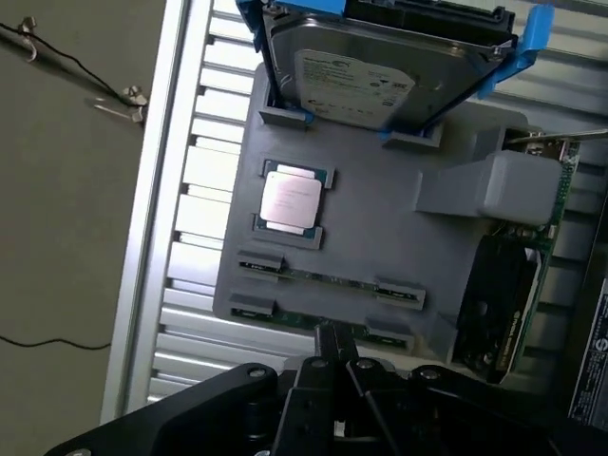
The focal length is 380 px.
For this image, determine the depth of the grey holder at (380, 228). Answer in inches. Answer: about 11.7 inches
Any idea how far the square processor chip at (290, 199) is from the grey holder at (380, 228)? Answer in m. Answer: about 0.076 metres
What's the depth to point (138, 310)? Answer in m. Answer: about 0.319 metres
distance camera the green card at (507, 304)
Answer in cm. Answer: about 23.1 centimetres
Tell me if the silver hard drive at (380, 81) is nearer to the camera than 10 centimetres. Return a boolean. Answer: false
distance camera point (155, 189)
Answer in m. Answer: about 0.306 metres
